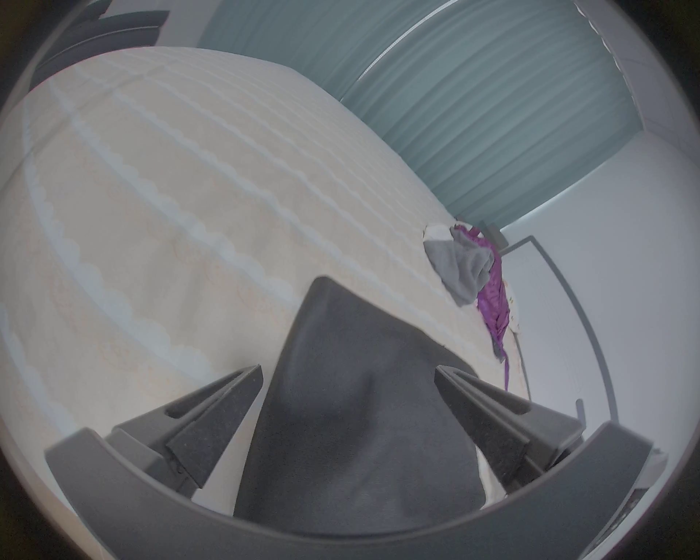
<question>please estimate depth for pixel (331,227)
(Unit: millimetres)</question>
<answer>Maybe 215 millimetres.</answer>
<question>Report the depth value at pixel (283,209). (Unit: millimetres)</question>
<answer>About 178 millimetres from the camera.</answer>
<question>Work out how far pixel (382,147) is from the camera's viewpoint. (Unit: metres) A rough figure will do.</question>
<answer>It's 0.78 metres away.</answer>
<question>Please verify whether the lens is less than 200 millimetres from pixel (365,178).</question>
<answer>nope</answer>
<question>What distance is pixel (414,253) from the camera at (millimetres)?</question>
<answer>Roughly 346 millimetres.</answer>
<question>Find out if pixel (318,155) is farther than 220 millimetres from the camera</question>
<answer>yep</answer>
